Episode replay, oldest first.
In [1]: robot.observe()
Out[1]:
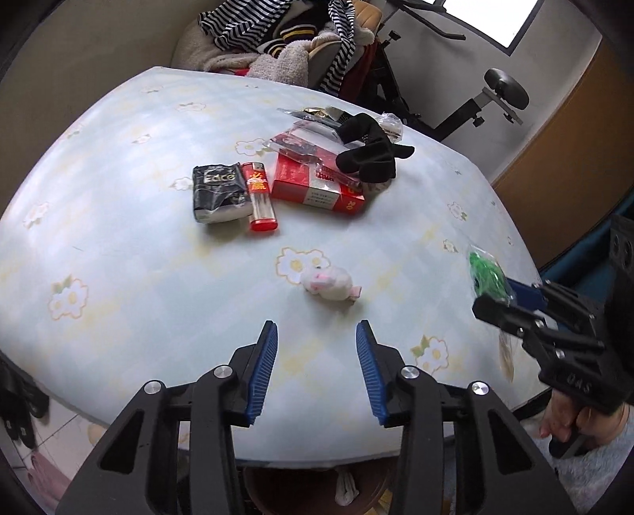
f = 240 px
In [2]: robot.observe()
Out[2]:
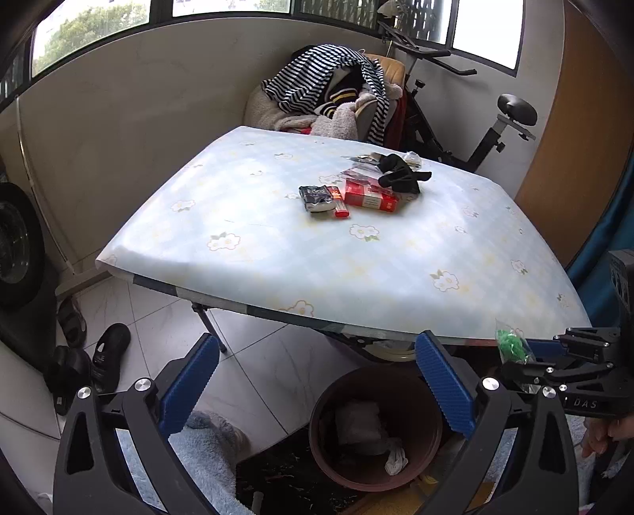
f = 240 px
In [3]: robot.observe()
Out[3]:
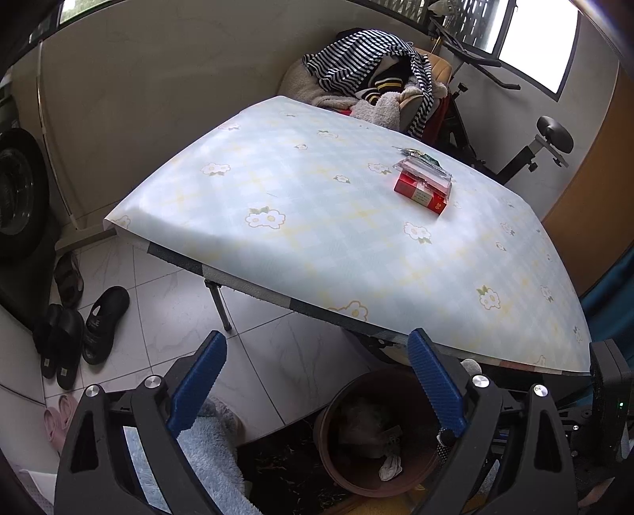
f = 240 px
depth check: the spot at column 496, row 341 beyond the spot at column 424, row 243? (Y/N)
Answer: N
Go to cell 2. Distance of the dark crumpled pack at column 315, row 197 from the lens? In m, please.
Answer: 0.366
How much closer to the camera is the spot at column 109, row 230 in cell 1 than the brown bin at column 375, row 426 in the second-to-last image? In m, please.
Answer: 0.316
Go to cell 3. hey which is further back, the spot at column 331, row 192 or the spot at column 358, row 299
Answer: spot at column 331, row 192
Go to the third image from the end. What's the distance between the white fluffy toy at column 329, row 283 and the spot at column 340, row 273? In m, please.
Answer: 0.011
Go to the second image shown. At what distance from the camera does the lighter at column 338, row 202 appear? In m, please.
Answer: 0.380
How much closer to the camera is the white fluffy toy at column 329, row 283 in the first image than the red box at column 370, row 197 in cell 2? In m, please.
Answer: 0.216
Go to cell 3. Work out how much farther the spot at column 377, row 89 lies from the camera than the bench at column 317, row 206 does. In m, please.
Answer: 0.385
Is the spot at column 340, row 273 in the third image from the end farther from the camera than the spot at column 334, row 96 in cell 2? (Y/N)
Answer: N
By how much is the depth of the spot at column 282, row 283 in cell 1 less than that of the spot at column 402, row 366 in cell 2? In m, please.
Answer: 0.344
